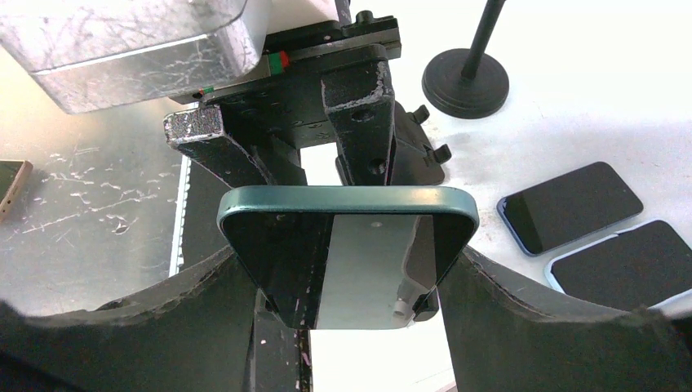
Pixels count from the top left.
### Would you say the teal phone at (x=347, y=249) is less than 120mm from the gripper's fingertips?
Yes.

